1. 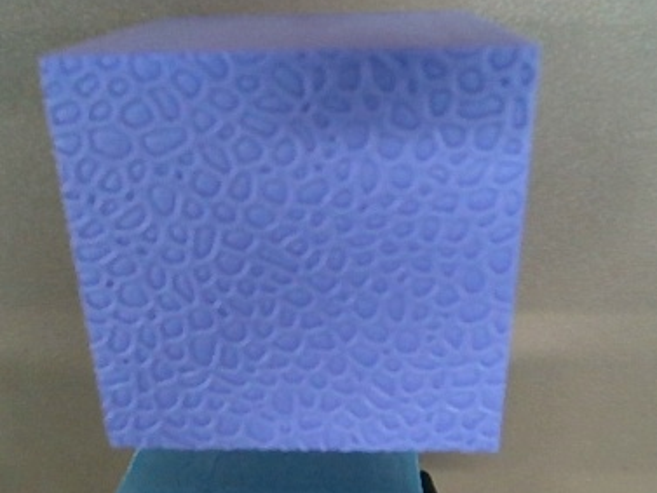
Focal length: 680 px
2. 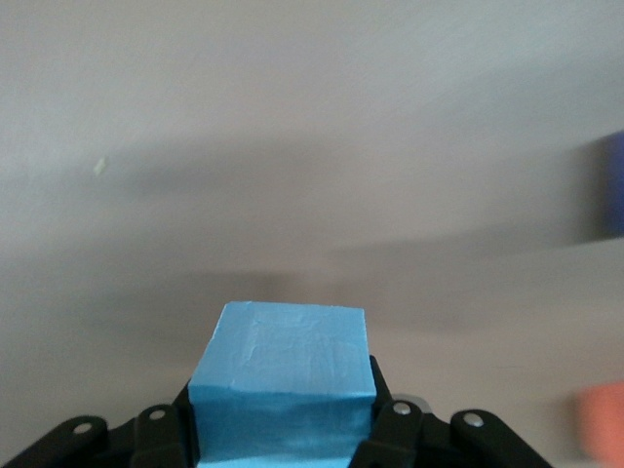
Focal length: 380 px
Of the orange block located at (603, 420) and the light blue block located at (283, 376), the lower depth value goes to the light blue block.
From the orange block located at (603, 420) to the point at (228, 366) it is 276 mm.
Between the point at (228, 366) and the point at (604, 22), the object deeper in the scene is the point at (604, 22).
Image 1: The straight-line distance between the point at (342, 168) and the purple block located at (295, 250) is 12 mm.
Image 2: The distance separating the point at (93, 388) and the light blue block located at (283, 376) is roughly 228 mm.
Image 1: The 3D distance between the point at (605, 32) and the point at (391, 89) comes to 77 mm.
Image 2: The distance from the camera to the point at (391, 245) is 238 mm.
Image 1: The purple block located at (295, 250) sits 86 mm from the camera.
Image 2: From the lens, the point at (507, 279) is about 243 mm away.
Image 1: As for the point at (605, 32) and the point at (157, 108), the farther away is the point at (605, 32).
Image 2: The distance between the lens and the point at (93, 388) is 276 mm.
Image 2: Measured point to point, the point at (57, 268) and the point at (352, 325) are 209 mm apart.
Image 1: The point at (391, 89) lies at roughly 79 mm from the camera.
